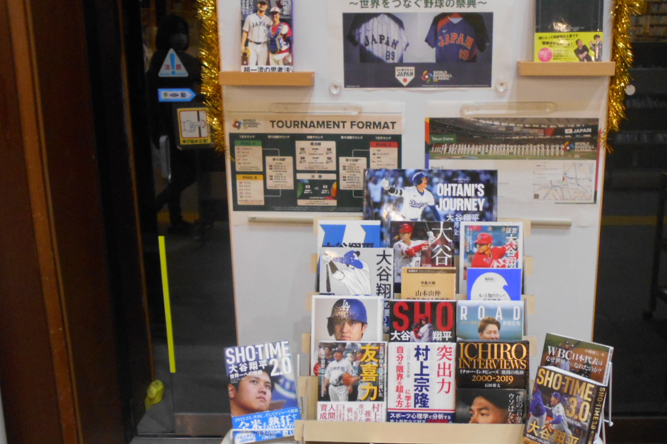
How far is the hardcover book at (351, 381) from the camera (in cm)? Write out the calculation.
Edges: (351, 342), (351, 421)
Actual size ≈ 15.1 cm
Size in pixels = 421 - 342 = 79 px
Focal length ≈ 760 px
Distance from the camera = focal length · actual size / size in pixels = 760 · 15.1 / 79 = 145.3 cm
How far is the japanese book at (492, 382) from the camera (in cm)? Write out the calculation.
Edges: (492, 341), (492, 423)
Actual size ≈ 15.7 cm
Size in pixels = 423 - 341 = 82 px
Distance from the camera = focal length · actual size / size in pixels = 760 · 15.7 / 82 = 145.5 cm
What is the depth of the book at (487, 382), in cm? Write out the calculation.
Edges: (491, 340), (491, 423)
Actual size ≈ 15.7 cm
Size in pixels = 423 - 340 = 83 px
Distance from the camera = focal length · actual size / size in pixels = 760 · 15.7 / 83 = 143.8 cm
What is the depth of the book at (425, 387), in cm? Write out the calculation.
Edges: (421, 342), (421, 422)
Actual size ≈ 15.2 cm
Size in pixels = 422 - 342 = 80 px
Distance from the camera = focal length · actual size / size in pixels = 760 · 15.2 / 80 = 144.4 cm
